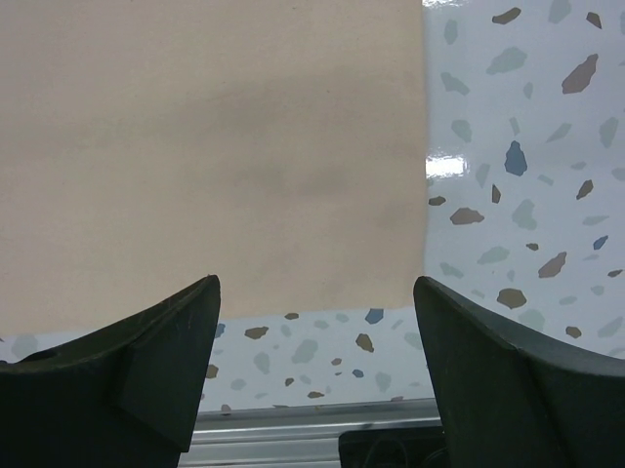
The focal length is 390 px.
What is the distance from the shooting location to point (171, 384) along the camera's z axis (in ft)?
0.33

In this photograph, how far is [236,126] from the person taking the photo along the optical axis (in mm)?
224

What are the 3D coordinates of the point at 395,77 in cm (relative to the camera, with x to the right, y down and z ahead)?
(4.1, -9.0, 21.1)

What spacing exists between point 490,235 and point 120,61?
246 millimetres

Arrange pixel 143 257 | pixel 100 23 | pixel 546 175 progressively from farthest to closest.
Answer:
pixel 143 257 > pixel 546 175 > pixel 100 23

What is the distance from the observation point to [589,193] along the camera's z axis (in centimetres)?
23.6

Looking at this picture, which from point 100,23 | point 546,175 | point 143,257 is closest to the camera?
point 100,23

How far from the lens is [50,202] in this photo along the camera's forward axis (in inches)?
9.78

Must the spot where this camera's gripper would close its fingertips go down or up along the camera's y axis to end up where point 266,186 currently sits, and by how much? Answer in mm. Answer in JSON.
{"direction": "up", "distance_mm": 51}

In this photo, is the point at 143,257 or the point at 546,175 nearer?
the point at 546,175

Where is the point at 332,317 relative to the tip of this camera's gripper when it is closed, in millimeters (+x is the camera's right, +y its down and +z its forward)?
(10, 39, 132)

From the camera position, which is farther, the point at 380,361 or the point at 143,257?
the point at 380,361

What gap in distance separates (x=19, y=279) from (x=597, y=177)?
0.40 meters

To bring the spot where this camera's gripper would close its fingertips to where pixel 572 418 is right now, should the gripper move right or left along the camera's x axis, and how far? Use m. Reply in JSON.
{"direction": "right", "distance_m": 0.040}

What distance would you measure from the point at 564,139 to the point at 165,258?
263 mm

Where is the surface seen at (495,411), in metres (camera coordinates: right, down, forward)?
(0.038, 0.037, 0.082)

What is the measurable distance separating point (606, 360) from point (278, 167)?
19.3 cm

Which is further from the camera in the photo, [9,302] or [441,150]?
[9,302]

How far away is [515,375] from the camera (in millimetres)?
74

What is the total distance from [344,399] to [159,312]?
0.25 meters

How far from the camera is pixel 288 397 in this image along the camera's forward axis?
1.043ft

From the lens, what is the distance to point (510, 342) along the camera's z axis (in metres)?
0.08

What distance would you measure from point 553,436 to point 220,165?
21.3cm

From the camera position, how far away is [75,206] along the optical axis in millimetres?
249

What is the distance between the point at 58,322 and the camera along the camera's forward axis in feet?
0.96

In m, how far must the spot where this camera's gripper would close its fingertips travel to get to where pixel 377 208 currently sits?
0.11

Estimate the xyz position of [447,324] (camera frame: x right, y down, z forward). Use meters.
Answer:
(0.037, 0.024, 0.111)
